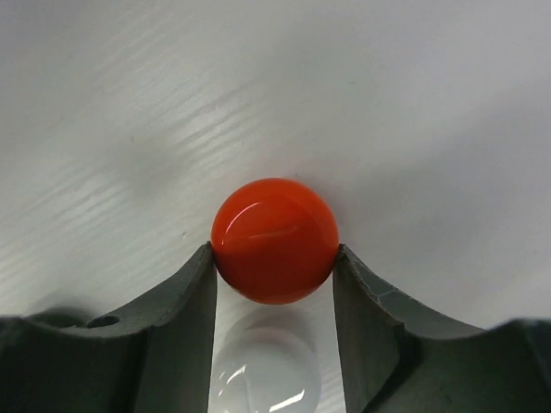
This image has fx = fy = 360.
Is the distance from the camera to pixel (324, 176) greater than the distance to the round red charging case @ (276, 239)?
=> yes
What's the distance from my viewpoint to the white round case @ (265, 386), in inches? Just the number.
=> 6
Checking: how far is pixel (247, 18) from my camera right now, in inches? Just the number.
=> 6
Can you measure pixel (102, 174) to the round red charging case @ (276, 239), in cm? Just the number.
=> 9
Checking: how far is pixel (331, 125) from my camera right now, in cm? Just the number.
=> 16
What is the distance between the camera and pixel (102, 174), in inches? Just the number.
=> 6
